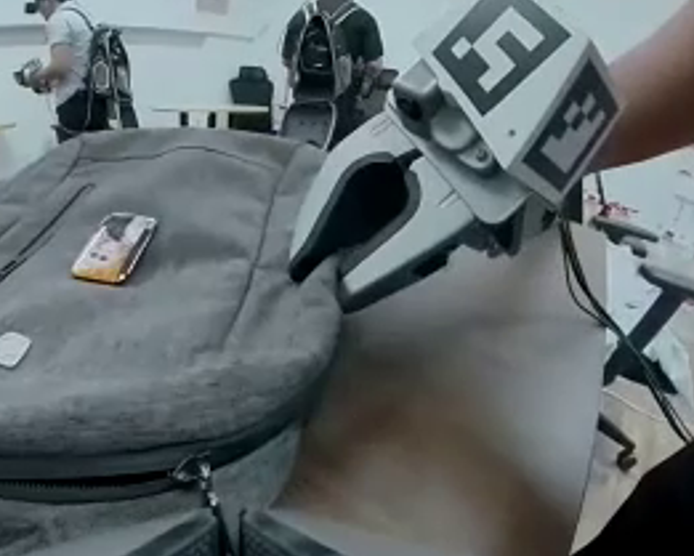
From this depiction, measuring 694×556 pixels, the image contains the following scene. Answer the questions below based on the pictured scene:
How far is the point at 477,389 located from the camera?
9.76 inches

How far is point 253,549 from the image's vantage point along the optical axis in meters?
0.085

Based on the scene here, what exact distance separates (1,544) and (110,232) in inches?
8.23

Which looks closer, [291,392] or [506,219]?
[291,392]

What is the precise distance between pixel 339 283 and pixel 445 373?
0.090 metres

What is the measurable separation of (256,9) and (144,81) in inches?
66.49

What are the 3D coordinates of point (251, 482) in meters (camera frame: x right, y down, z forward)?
(-0.032, 0.076, 0.133)

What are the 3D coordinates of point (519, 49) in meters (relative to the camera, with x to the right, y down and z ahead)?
(0.078, -0.097, 0.166)

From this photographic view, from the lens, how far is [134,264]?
230 mm

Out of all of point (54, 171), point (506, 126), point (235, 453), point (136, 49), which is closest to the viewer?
point (235, 453)

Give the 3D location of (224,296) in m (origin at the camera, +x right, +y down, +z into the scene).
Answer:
(-0.069, 0.010, 0.222)

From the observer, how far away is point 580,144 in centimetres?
18.8

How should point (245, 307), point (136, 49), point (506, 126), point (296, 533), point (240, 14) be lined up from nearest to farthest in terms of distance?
point (296, 533) → point (506, 126) → point (245, 307) → point (136, 49) → point (240, 14)

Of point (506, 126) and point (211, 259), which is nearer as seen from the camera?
point (506, 126)

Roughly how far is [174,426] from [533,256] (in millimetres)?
484

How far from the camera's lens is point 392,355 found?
0.865 ft

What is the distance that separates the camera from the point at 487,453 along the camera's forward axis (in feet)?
0.657

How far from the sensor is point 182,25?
344.6 centimetres

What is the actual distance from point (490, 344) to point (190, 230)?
0.233 meters

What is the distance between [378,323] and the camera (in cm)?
29.8

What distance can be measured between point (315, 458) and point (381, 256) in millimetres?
111

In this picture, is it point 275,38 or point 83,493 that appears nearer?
point 83,493

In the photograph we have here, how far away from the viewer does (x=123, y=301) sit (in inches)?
7.74
